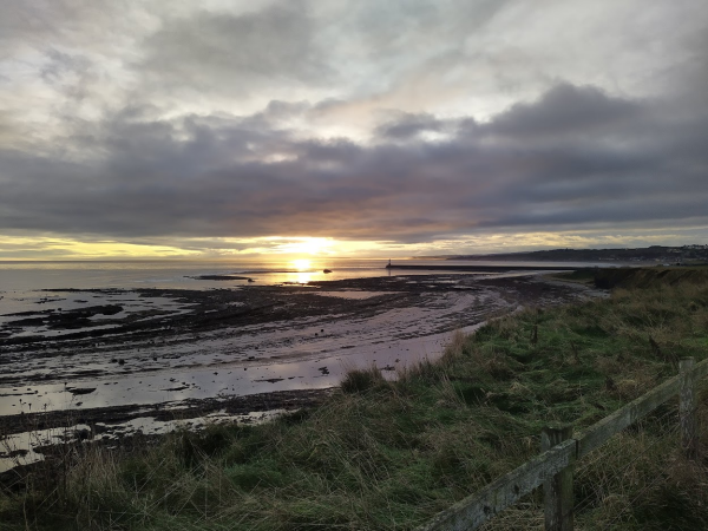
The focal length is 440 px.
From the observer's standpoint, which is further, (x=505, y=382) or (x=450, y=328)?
(x=450, y=328)

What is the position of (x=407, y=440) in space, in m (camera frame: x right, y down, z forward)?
(0.90, 2.94, 7.36)

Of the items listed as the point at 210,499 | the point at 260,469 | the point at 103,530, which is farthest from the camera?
the point at 260,469

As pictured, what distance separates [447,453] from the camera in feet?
20.2

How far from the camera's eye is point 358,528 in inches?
171

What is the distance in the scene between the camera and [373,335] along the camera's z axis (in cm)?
2417

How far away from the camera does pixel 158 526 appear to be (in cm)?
474

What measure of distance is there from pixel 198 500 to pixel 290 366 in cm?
1188

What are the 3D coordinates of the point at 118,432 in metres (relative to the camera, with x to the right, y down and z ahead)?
(-5.60, 3.97, 10.43)

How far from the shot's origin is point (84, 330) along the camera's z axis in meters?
25.5

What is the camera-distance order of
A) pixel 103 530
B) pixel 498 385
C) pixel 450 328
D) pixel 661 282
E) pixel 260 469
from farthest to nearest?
1. pixel 661 282
2. pixel 450 328
3. pixel 498 385
4. pixel 260 469
5. pixel 103 530

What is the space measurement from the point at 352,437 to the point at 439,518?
4945mm

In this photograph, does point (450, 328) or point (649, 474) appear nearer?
point (649, 474)

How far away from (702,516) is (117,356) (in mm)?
20368

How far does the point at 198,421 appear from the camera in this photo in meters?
10.9

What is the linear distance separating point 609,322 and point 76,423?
17.4m

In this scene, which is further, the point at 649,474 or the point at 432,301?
the point at 432,301

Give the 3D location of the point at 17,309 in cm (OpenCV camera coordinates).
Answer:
(-2749, 361, 3575)

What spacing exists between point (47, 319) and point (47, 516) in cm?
3099

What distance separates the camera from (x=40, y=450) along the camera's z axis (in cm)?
820

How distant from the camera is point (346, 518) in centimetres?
451

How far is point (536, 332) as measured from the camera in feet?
49.8

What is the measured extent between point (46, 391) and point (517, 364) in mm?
14725
